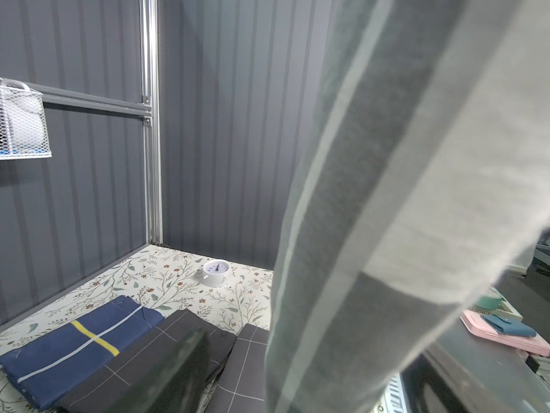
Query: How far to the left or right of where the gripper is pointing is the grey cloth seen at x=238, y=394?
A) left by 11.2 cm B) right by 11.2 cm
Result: A
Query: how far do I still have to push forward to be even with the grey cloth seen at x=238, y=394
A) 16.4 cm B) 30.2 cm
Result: A
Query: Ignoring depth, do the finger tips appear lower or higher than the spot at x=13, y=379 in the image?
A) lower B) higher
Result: B
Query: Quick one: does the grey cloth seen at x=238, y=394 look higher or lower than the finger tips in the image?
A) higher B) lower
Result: B
